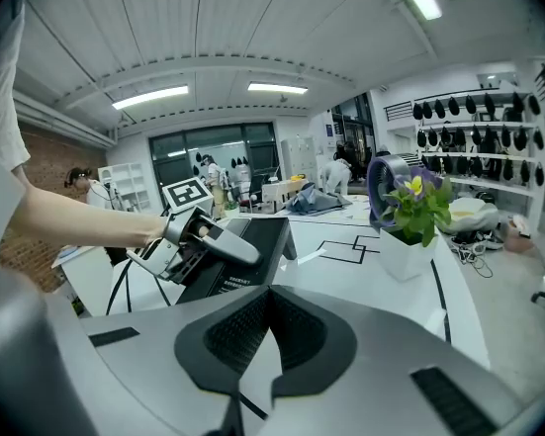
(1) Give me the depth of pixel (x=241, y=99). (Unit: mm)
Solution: 2988 millimetres.
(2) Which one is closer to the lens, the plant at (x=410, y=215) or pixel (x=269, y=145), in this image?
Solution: The plant at (x=410, y=215).
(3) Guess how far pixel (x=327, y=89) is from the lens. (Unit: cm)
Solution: 285.8 centimetres.
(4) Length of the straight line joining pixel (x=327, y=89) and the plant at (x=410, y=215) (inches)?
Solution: 170.7 inches.
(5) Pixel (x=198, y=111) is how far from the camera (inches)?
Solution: 118.0 inches.
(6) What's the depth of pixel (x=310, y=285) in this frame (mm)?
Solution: 225 millimetres.
